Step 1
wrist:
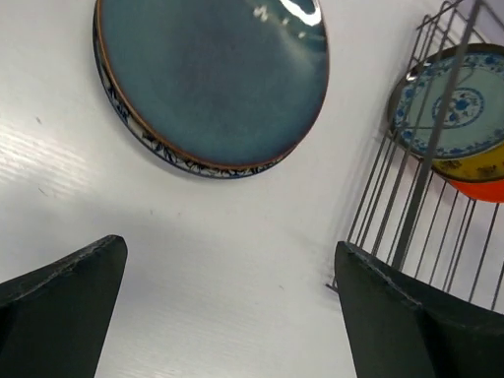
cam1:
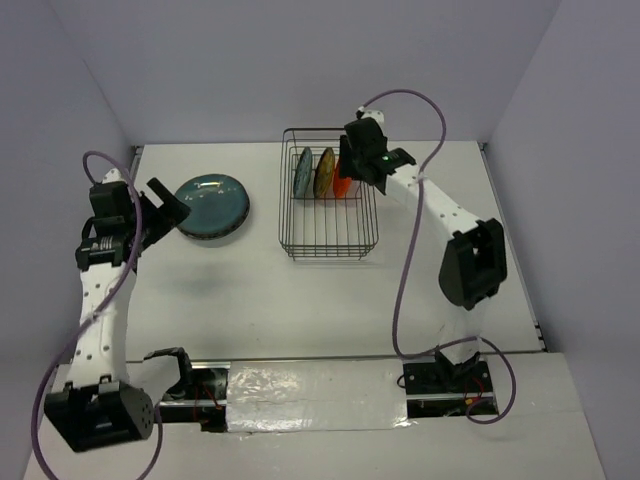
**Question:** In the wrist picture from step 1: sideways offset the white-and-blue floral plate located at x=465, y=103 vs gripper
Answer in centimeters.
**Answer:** right 25.9

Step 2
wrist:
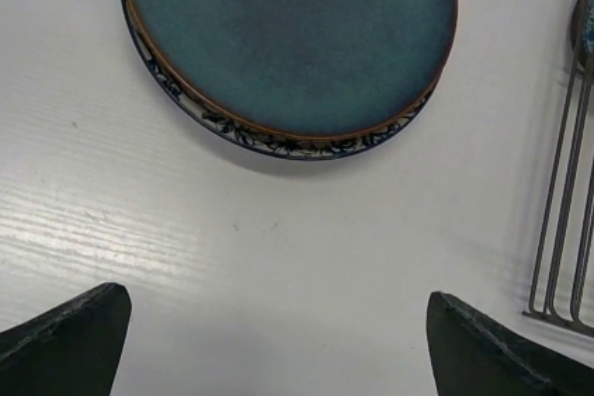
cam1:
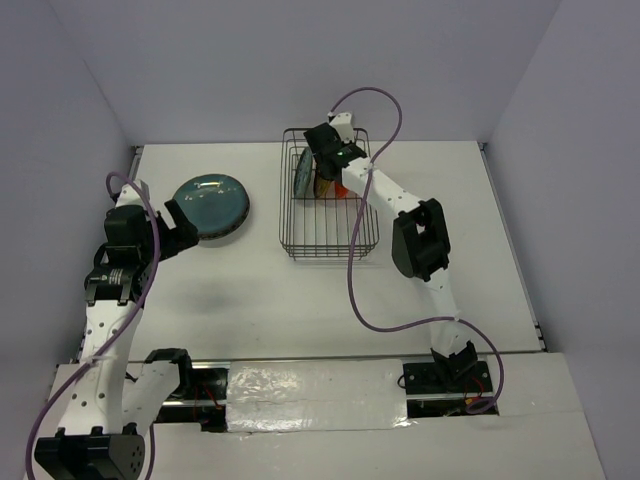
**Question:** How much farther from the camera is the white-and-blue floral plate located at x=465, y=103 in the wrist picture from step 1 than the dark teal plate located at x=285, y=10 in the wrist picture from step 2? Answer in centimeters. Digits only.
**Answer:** 9.6

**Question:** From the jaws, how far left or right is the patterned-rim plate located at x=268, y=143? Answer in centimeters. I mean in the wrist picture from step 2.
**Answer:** left 1.2

